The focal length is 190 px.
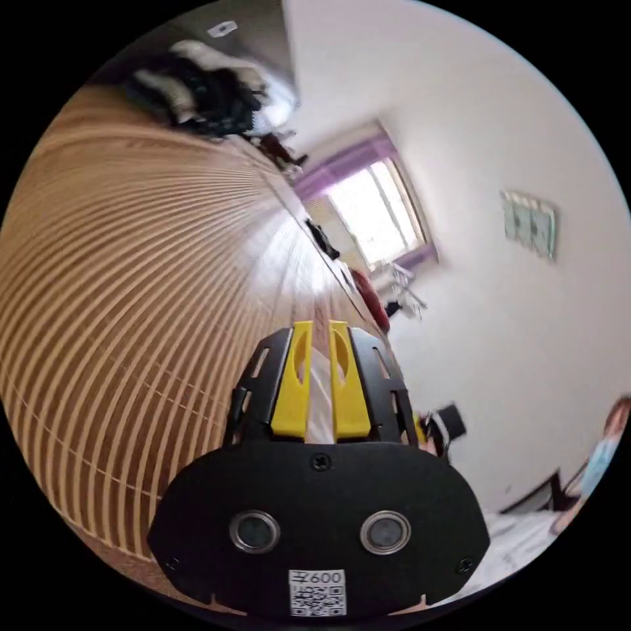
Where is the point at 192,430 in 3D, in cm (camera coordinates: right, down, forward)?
(-12.3, 10.5, 13.6)

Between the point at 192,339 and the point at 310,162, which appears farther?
the point at 310,162

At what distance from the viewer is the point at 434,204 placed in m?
3.033

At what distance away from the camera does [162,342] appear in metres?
0.150

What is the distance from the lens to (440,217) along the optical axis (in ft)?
10.314

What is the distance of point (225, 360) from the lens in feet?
0.723

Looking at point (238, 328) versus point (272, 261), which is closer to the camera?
point (238, 328)

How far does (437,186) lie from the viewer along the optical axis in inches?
101.66

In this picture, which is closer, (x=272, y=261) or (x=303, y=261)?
(x=272, y=261)

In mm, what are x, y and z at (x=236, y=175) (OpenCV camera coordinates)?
(-304, -536, 522)

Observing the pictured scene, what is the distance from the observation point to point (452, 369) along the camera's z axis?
275.6cm

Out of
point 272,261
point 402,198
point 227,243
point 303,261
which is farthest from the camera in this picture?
point 402,198

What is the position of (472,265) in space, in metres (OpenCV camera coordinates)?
(3.240, -1.184, 3.020)

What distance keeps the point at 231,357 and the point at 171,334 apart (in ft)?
0.287

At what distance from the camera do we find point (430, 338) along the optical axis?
3348mm

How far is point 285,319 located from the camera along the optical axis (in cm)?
41.2

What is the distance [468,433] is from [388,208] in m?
4.699

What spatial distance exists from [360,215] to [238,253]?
431.3 cm

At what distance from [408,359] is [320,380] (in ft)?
11.659

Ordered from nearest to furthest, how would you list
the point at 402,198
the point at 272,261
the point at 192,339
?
1. the point at 192,339
2. the point at 272,261
3. the point at 402,198

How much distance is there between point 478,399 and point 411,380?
1292 mm

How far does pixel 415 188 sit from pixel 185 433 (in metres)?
4.904

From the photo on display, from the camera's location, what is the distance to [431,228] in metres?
3.693
